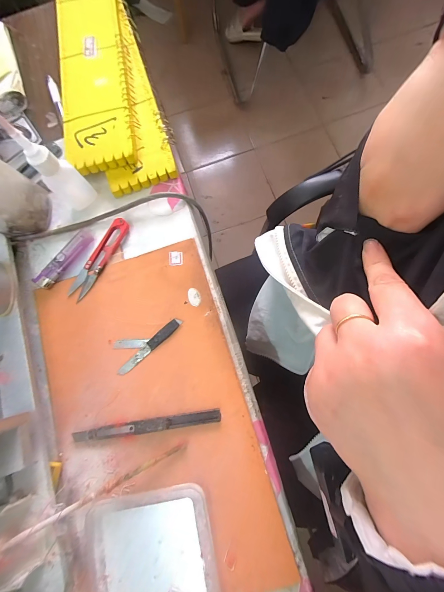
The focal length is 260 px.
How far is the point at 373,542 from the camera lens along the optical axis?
0.12m

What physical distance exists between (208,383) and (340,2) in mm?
1779

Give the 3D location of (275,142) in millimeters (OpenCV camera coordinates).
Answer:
(227, -648, 1093)

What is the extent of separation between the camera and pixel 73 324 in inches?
10.94

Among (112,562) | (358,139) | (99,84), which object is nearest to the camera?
(112,562)

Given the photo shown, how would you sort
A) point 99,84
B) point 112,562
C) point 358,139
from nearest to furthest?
1. point 112,562
2. point 99,84
3. point 358,139

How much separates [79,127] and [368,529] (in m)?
0.44

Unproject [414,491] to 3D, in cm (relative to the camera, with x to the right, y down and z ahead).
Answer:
(9.3, 9.5, 12.5)

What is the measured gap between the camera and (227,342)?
0.26m

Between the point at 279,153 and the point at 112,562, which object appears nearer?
the point at 112,562

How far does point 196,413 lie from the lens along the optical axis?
0.25 m

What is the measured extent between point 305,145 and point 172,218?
3.431 ft

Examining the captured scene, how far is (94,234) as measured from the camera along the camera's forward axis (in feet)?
0.99

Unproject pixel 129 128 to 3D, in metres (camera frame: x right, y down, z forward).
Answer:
(-0.107, -0.193, 0.298)

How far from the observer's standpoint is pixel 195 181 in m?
1.07

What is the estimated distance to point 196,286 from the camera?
274 millimetres

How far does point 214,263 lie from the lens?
3.225 feet

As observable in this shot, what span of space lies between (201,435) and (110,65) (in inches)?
17.29

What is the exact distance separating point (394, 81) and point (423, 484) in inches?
57.99

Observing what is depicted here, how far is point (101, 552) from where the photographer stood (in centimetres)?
23.2

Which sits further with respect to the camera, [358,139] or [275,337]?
[358,139]

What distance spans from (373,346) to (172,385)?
0.620 feet

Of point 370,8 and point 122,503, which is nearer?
point 122,503
